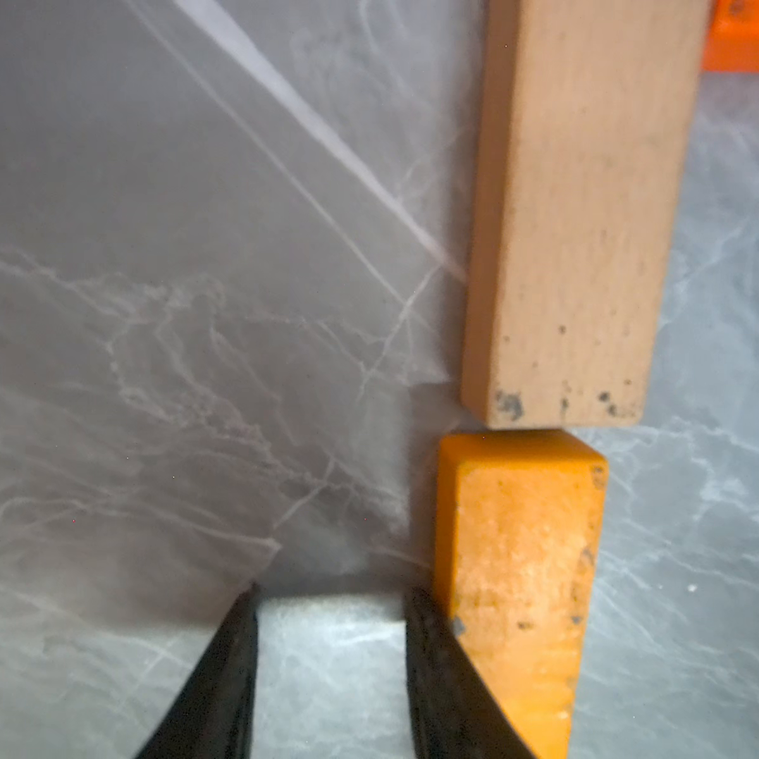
Prompt: Vertical offset of the bright orange block located at <520, 483> w.r.t. gripper axis, tool frame. Answer in centimetres. Answer in a sentence.
Response: On the wrist cam picture, the bright orange block located at <520, 483> is away from where the fingers aim, vertically, by 3.7 centimetres up.

Prompt: left/right distance from the fingertips to the bright orange block located at <520, 483>
Answer in centimetres. Answer in a sentence.
Response: Measured left/right from the fingertips, the bright orange block located at <520, 483> sits 3.3 centimetres to the right.

